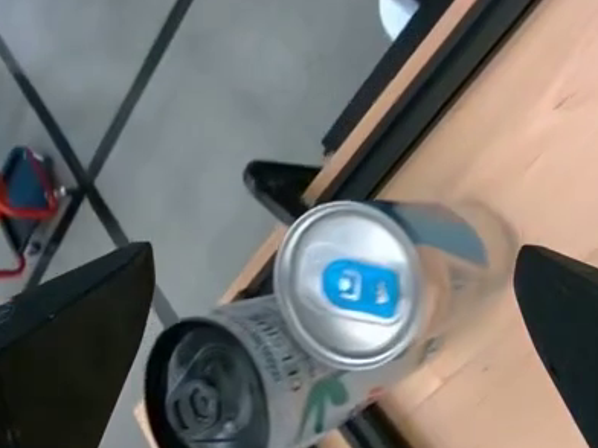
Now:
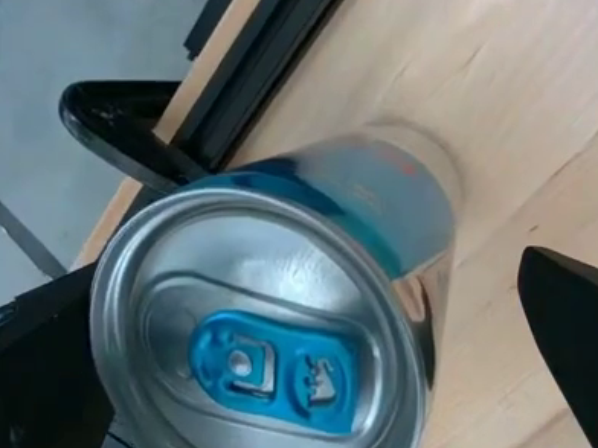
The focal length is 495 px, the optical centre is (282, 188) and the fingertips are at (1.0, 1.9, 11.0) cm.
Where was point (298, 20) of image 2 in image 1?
[406, 132]
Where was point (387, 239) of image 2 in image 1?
[417, 231]
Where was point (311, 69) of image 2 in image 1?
[414, 166]
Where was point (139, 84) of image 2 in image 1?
[293, 167]
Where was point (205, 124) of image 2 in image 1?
[337, 195]
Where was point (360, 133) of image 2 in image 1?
[439, 203]
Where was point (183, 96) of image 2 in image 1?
[323, 177]
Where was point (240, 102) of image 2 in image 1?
[362, 183]
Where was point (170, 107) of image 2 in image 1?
[313, 183]
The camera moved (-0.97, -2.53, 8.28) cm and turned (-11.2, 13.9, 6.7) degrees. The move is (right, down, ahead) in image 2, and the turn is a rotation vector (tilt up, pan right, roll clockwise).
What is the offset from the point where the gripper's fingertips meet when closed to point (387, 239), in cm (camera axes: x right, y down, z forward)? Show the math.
Same point in image 1: (417, 231)
Lens distortion: small
Corrected for the turn = (417, 231) rotated by (11.2, -13.9, -6.7) degrees = (292, 125)
Disparity in y = 125 - 239 = -114 px
Pixels from centre = 125 - 188 = -63 px
Depth = (focal length × move down - pixels from centre × move ahead) / disparity = (495 × (-2.53) - (-63) × 8.28) / (-114) = (-1252.35 - (-521.64)) / (-114) = -730.71 / (-114) = 6.4 cm
Right of the camera = (x - centre x) × depth / focal length = (387 - 282) × 6.4 / 495 = 1.4 cm
Down from the camera = (y - centre y) × depth / focal length = (239 - 188) × 6.4 / 495 = 0.7 cm
Offset = (right, down, depth) - fingertips = (1.4, 0.7, 6.4) - (1.0, 1.9, 11.0) = (0.4, -1.2, -4.6) cm
Would closing now pinch that exact spot? no
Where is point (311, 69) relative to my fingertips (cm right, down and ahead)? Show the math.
Same point in image 1: (414, 166)
Lens distortion: small
Corrected for the turn = (414, 166) rotated by (11.2, -13.9, -6.7) degrees = (284, 61)
Disparity in x = 284 - 311 = -27 px
Pixels from centre = 284 - 282 = 2 px
Depth = (focal length × move right - pixels from centre × move ahead) / disparity = (495 × (-0.97) - 2 × 8.28) / (-27) = (-480.15 - 16.56) / (-27) = -496.71 / (-27) = 18.4 cm
Right of the camera = (x - centre x) × depth / focal length = (311 - 282) × 18.4 / 495 = 1.1 cm
Down from the camera = (y - centre y) × depth / focal length = (69 - 188) × 18.4 / 495 = -4.4 cm
Offset = (right, down, depth) - fingertips = (1.1, -4.4, 18.4) - (1.0, 1.9, 11.0) = (0.1, -6.3, 7.4) cm
Would closing now pinch that exact spot? no
